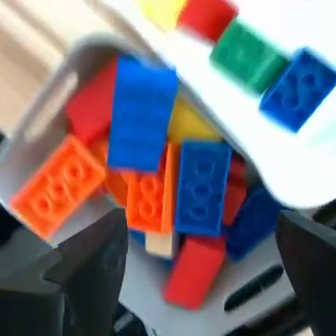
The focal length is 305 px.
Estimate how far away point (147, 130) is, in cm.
17.3
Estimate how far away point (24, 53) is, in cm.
25.0
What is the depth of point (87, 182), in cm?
20.1
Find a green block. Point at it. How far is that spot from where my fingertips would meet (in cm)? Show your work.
Where the fingertips would meet: at (207, 222), depth ~ 10.9 cm
Green block: at (246, 52), depth ~ 20.4 cm
Forward = object depth - fingertip depth = 20.4 - 10.9 = 9.5 cm
Right of the fingertips ~ 3.6 cm
Down from the fingertips ~ -9.8 cm
Distance = sqrt(forward**2 + right**2 + down**2) = sqrt(9.5**2 + 3.6**2 + (-9.8)**2) = 14.1 cm
